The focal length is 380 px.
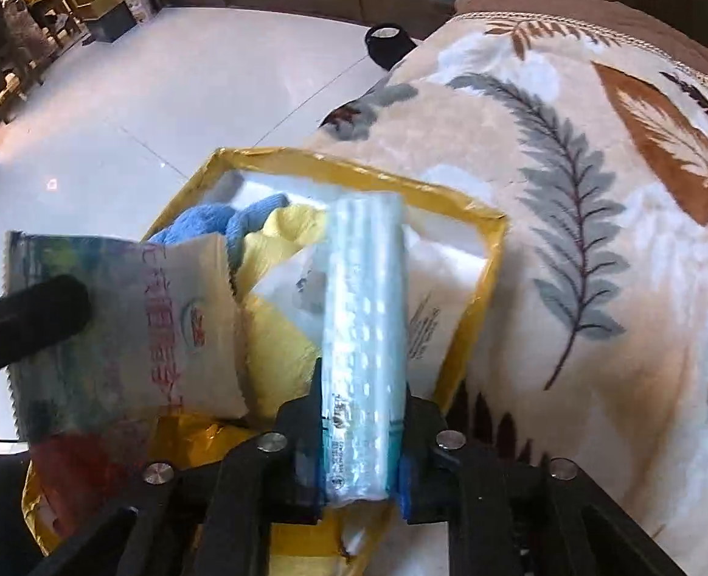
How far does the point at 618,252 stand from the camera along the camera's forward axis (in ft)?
0.594

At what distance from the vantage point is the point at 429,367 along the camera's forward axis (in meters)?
0.145

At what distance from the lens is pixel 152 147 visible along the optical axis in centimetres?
96.3

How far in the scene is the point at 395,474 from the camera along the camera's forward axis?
0.081m

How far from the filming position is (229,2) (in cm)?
134.6

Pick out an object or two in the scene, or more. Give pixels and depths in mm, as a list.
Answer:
- printed sachet [117, 335]: 109 mm
- leaf-print blanket [616, 232]: 186 mm
- pale-blue tissue pack [364, 335]: 90 mm

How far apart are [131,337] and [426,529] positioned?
0.152 m

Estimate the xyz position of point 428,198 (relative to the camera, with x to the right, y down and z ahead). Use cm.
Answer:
(3.4, -4.1, 16.6)

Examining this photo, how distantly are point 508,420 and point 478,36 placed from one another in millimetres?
322

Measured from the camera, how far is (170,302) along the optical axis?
0.402 feet

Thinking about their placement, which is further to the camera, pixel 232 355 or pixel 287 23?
pixel 287 23

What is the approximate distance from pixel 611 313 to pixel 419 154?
15.3 centimetres

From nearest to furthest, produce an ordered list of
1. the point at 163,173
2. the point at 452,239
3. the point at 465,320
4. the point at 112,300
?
1. the point at 112,300
2. the point at 465,320
3. the point at 452,239
4. the point at 163,173

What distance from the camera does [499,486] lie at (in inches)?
2.44

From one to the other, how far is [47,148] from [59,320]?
1772 millimetres

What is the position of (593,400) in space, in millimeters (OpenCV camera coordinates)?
(121, 58, 156)

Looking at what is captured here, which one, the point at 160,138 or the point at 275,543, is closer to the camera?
the point at 275,543

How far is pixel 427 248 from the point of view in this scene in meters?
0.181
